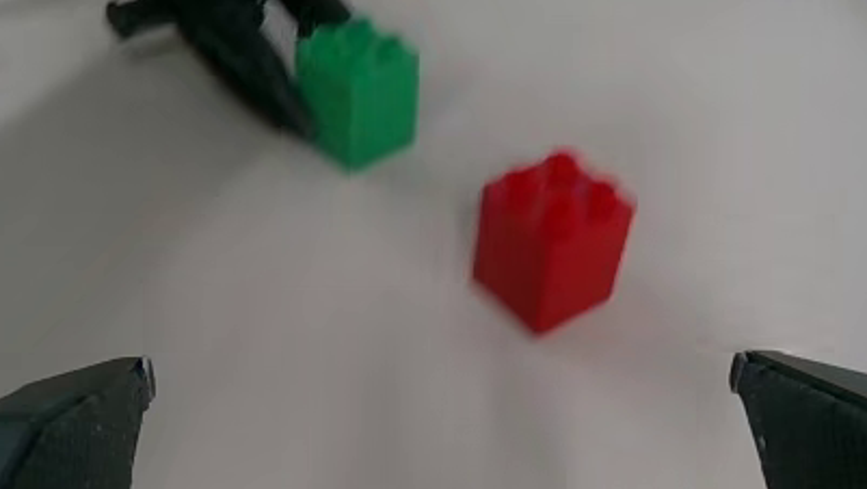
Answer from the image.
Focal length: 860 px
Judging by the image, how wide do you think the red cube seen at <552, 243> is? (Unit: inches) 1.9
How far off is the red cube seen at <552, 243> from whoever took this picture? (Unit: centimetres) 23.1
